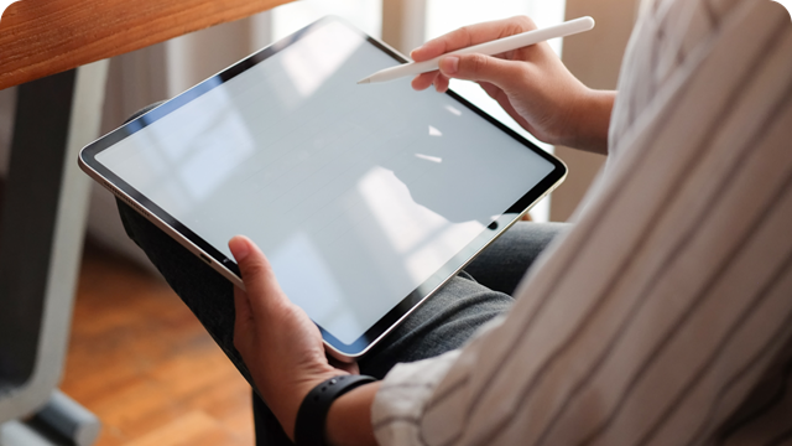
Can I get the width of the tablet at (328,177)? [mm] Format: JSON
=> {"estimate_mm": 200}
What's the depth to the white stylus at (486,48)? [mm] Format: JSON
=> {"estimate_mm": 687}
What is the longest dimension of the white stylus at (486,48)? [mm] Format: JSON
=> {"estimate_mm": 156}
